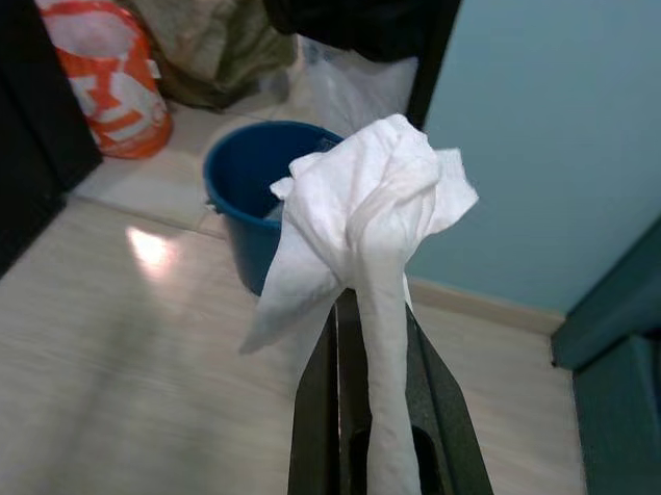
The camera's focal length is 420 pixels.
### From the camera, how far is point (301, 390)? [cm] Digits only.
7.7

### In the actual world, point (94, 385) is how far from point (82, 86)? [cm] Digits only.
67.0

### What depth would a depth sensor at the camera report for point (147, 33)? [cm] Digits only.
114.8

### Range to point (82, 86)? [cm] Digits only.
97.6

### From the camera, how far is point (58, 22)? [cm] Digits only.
107.8

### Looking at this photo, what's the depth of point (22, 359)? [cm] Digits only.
80.6

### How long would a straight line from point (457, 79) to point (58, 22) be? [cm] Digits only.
106.2

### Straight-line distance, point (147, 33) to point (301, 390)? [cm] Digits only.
132.9

